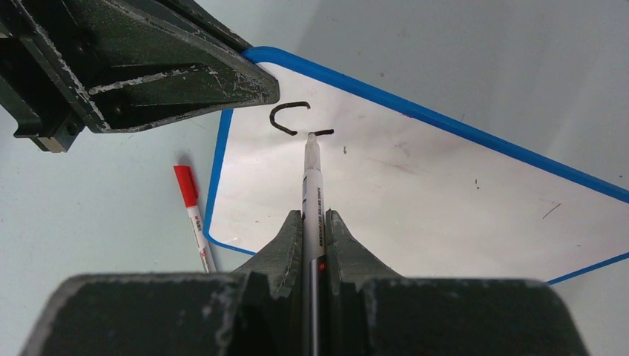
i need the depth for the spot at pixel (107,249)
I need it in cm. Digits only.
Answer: 30.4
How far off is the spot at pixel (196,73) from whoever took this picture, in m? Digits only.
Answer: 0.143
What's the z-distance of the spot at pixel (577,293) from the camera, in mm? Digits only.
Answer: 398
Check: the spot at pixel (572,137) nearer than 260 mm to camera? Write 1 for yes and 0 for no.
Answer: 0
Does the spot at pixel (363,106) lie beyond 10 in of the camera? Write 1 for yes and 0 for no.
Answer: 0
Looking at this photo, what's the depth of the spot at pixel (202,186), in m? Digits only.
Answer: 0.316
